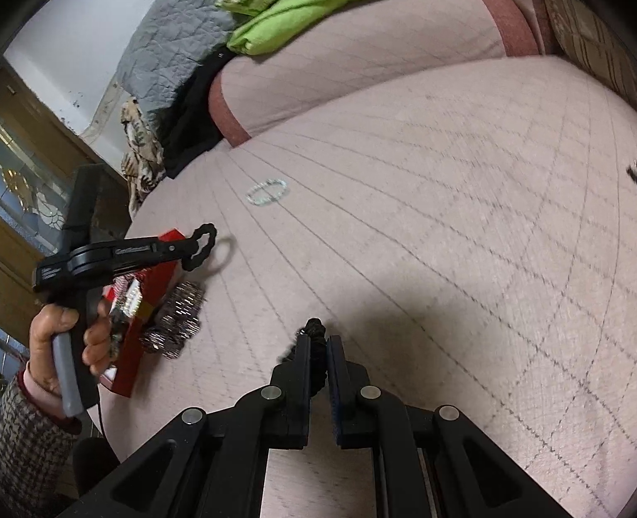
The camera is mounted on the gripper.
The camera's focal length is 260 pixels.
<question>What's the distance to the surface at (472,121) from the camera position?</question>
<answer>20.4 cm.</answer>
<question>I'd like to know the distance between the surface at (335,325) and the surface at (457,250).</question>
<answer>9.5 cm.</answer>
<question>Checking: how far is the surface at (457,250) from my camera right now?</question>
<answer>14.8 cm.</answer>
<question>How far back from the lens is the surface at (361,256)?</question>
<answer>18.6 cm.</answer>
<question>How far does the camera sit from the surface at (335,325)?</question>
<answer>16.5 cm.</answer>
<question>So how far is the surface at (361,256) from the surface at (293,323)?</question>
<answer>7.0 cm.</answer>
